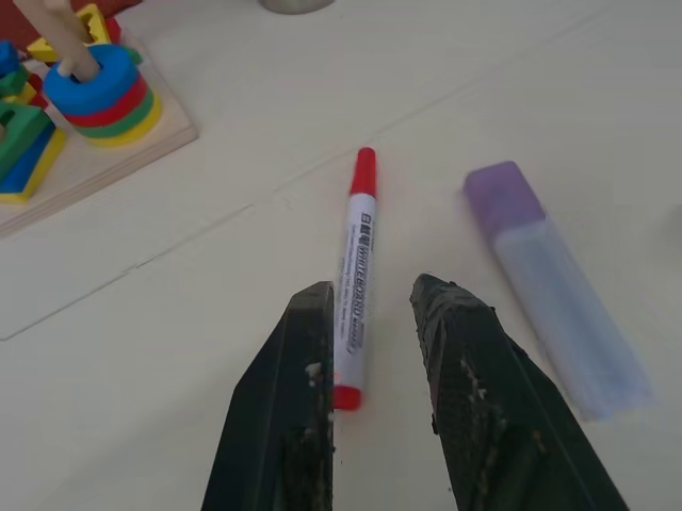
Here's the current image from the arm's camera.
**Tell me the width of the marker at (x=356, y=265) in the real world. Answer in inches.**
0.5 in.

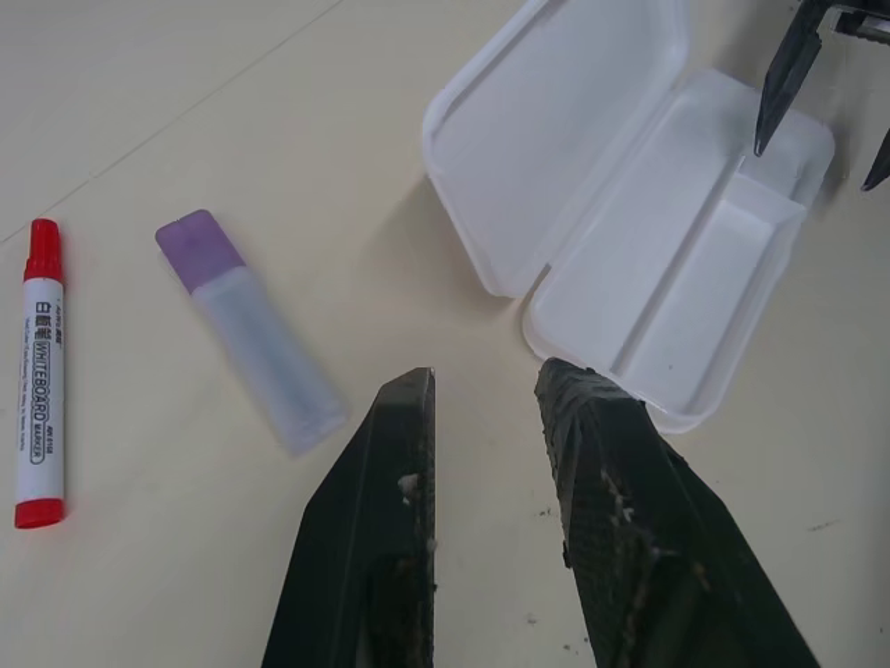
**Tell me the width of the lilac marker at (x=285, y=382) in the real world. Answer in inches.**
0.9 in.

